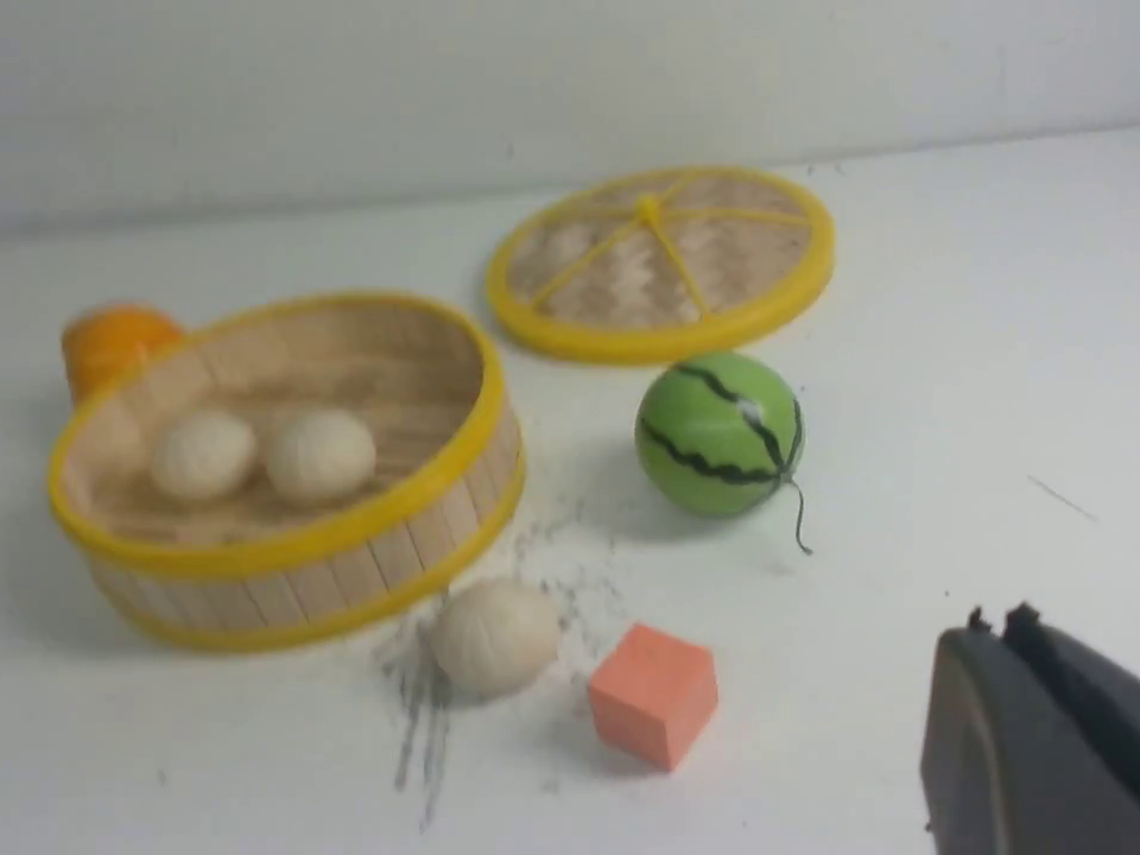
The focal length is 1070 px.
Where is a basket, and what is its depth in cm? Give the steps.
Position in the image: (244, 574)
Edge pixels: (72, 540), (509, 407)
Size in the image = √((509 - 72)² + (540 - 407)²) = 457 px
True size ≈ 20.3 cm
Depth = focal length × true size / size in the image = 1070 × 20.3 / 457 = 47.5 cm
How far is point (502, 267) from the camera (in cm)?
69.2
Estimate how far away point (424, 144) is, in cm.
81.5
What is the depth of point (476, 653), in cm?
43.0
